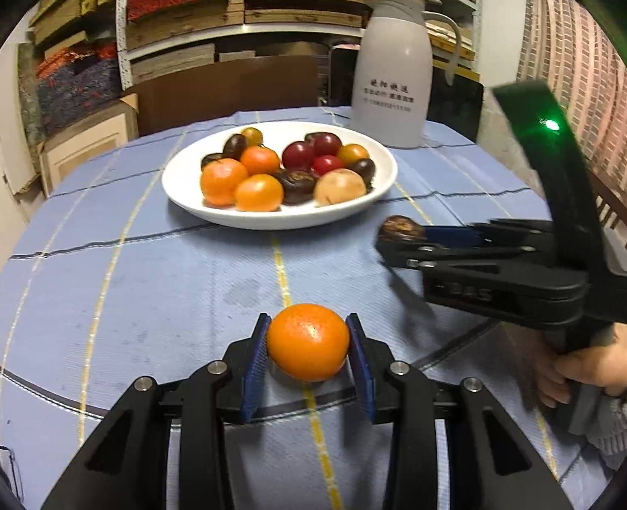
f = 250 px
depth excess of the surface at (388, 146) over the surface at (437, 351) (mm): 246
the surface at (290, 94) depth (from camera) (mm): 961
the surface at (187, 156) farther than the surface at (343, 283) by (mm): 90
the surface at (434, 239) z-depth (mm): 191
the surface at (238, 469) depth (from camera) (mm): 87
